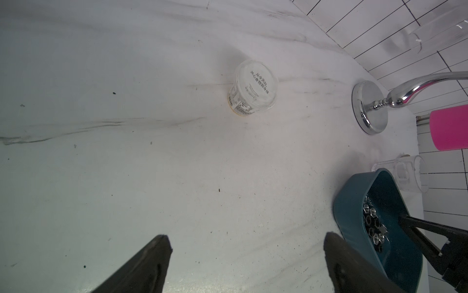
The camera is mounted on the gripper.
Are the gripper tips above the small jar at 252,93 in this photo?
no

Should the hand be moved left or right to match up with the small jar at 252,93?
right

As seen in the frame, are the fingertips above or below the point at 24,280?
above

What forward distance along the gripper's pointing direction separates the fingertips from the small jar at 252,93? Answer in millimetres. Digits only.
174

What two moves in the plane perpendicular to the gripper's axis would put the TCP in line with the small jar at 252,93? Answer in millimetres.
15 right, then 47 up

